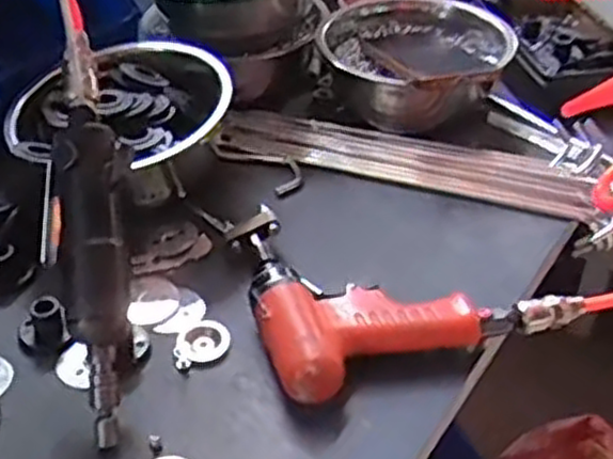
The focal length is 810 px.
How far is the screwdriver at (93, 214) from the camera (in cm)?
51.2
